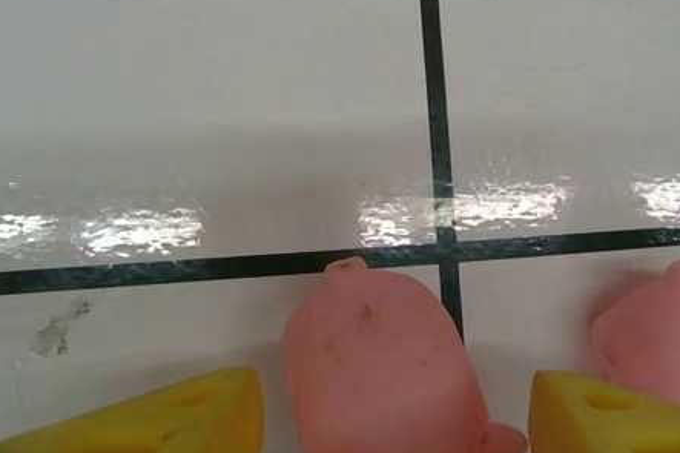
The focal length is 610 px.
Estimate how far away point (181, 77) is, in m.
0.112
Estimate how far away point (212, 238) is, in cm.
11.0
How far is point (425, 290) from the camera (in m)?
0.100
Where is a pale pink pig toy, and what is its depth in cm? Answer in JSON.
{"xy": [401, 443], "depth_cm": 8.7}
